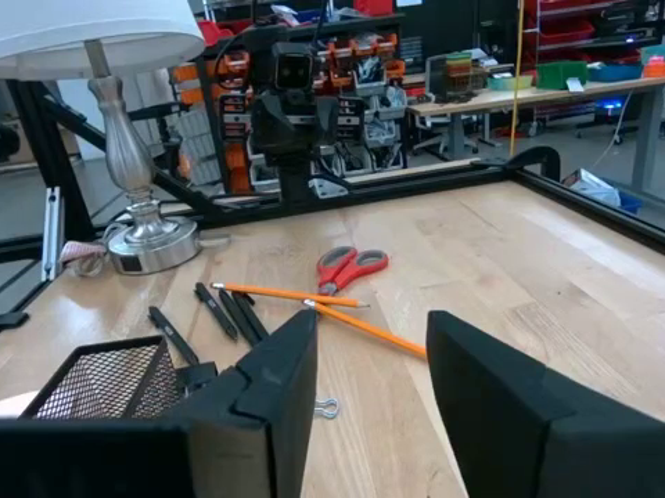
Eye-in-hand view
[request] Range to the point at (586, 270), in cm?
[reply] 45.2 centimeters
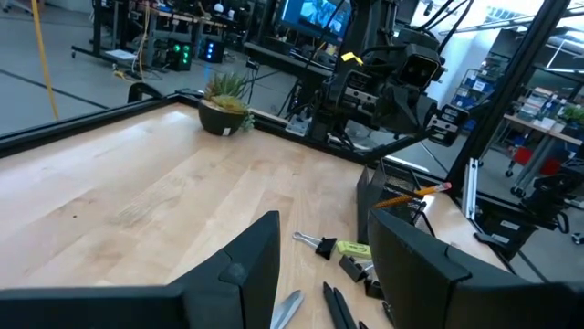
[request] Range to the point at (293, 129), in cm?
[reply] 75.9 centimeters
